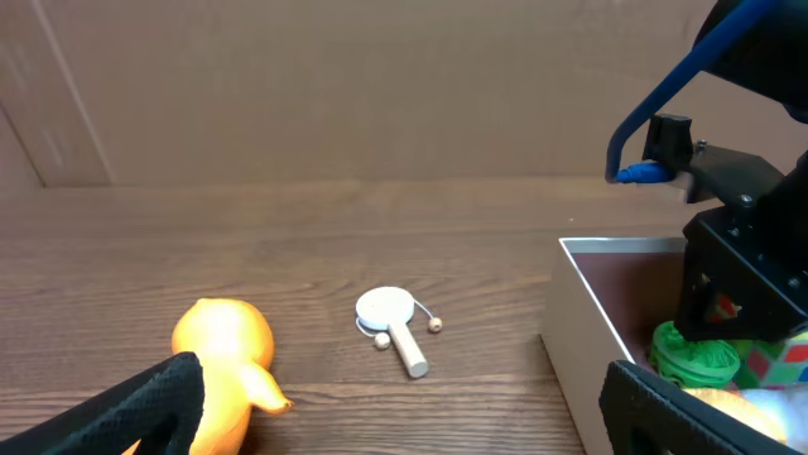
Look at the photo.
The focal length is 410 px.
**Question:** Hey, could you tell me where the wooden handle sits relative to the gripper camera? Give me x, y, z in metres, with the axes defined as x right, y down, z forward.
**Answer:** (0.004, 0.094, 0.296)

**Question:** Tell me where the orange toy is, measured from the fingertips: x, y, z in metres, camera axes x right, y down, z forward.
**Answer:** (-0.118, 0.031, 0.167)

